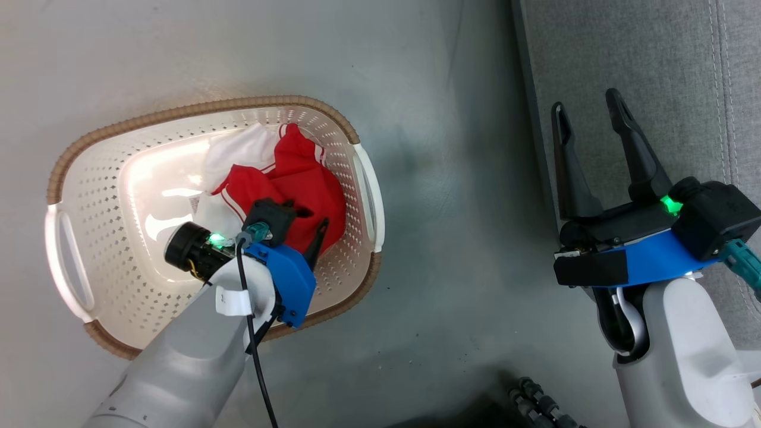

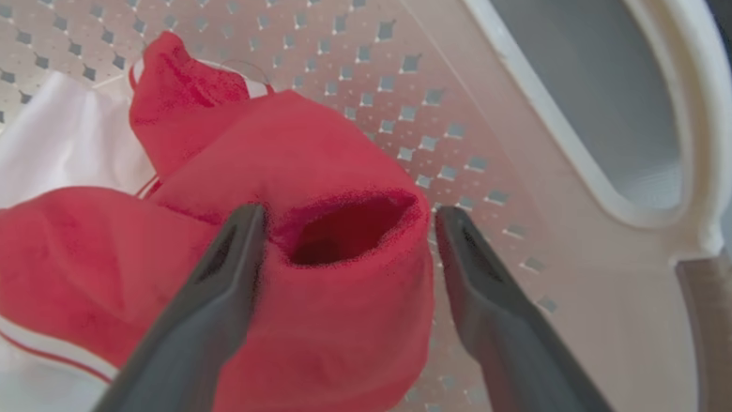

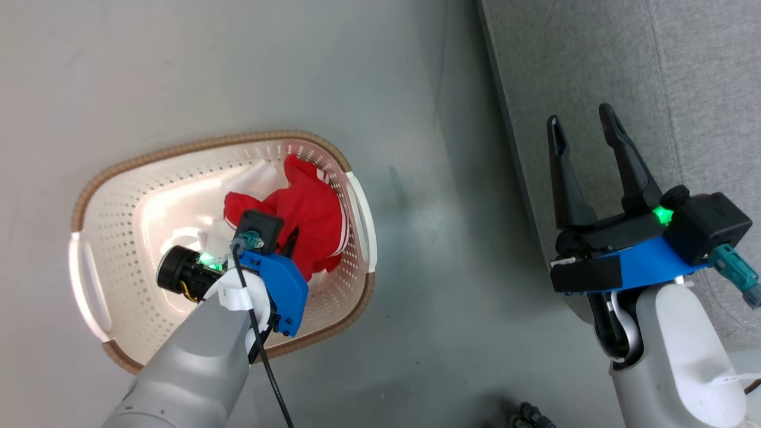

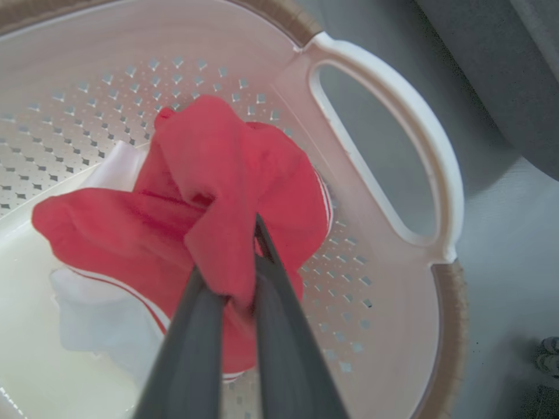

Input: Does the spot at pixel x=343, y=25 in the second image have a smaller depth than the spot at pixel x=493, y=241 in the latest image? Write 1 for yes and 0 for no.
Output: 1
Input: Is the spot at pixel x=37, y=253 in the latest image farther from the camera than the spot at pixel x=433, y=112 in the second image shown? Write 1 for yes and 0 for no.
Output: 1
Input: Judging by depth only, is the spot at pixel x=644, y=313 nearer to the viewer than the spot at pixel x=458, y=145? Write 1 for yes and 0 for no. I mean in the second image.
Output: 1
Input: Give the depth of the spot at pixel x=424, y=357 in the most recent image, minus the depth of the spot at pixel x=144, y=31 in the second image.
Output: -5 cm
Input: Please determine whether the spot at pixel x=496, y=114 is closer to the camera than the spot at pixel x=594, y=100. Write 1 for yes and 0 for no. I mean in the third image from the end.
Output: 1
